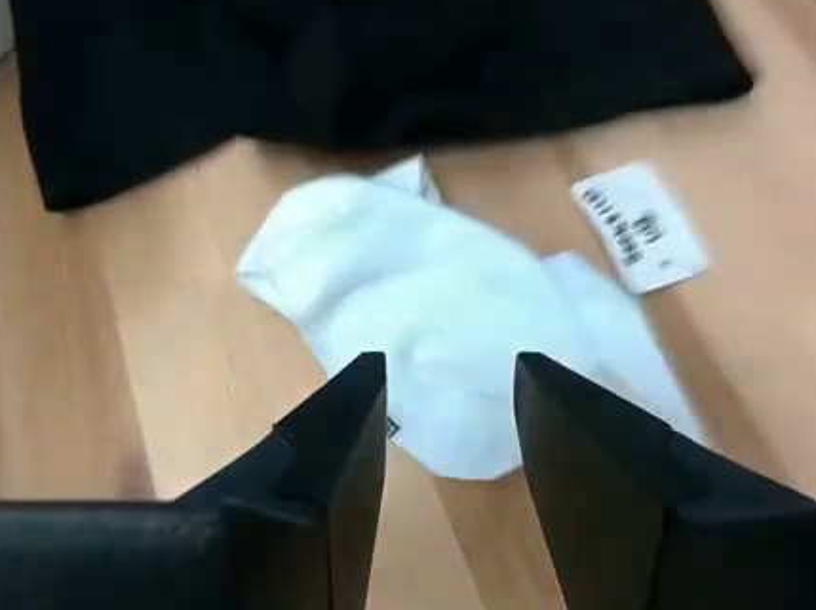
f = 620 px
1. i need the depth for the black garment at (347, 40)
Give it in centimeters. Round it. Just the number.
21
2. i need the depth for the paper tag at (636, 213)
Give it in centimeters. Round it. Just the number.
23
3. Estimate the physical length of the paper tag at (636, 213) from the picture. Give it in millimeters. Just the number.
48
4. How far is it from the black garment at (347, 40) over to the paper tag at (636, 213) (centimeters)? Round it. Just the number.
12
